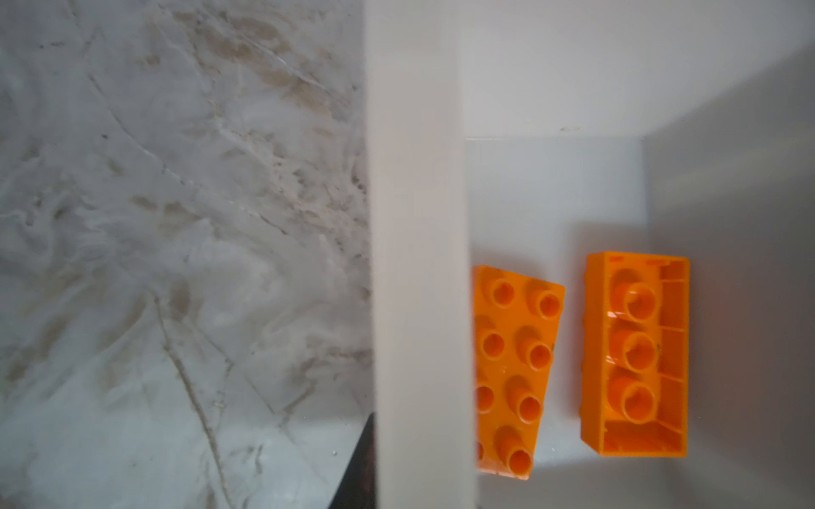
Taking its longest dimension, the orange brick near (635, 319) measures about 6 centimetres.
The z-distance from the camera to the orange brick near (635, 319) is 10 centimetres.
